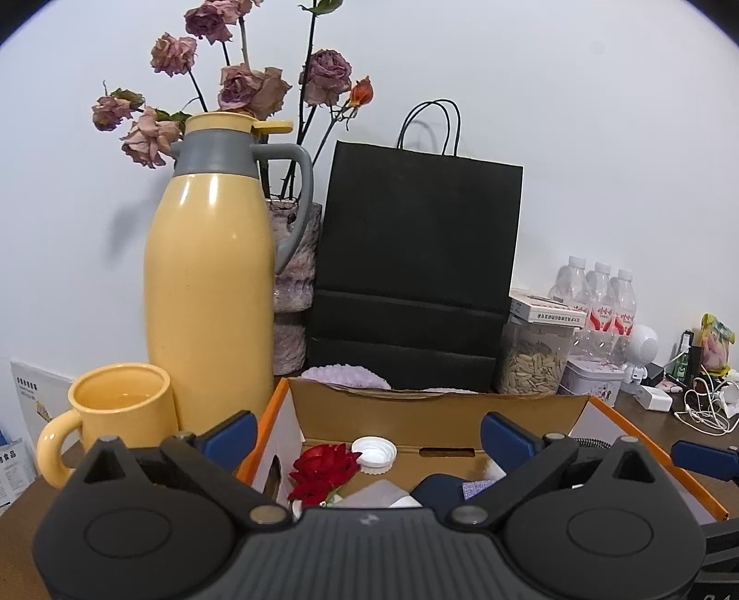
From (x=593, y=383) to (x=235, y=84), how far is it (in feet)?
2.00

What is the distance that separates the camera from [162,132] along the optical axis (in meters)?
0.28

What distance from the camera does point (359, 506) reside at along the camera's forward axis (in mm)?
158

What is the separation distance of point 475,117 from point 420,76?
11.5cm

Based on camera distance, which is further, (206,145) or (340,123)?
(340,123)

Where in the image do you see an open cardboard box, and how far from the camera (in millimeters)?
(434, 409), 311 millimeters

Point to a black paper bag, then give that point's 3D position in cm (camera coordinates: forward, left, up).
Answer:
[416, 272], at (42.8, -5.8, 7.8)

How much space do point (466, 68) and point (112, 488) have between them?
65.3cm

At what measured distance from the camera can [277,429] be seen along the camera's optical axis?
9.46 inches

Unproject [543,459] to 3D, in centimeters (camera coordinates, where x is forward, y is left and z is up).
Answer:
(7.9, -4.6, -3.4)

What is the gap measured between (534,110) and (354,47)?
12.80 inches

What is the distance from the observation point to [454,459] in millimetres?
315

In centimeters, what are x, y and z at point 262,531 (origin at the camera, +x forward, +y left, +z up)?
(5.5, 2.0, -3.7)

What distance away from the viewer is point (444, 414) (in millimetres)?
313

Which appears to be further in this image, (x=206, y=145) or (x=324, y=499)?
(x=206, y=145)

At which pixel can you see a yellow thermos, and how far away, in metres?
[208, 285], 0.267 metres

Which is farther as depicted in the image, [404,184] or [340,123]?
[340,123]

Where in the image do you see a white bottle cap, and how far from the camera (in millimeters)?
[374, 455], 288 millimeters

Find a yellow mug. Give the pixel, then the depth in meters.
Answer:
[116,416], 0.190 meters

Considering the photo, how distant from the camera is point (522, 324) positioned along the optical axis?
42.4 cm

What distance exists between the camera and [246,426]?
12.6 cm

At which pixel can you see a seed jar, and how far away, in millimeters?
(536, 356), 443 millimeters

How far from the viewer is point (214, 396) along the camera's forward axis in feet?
0.95
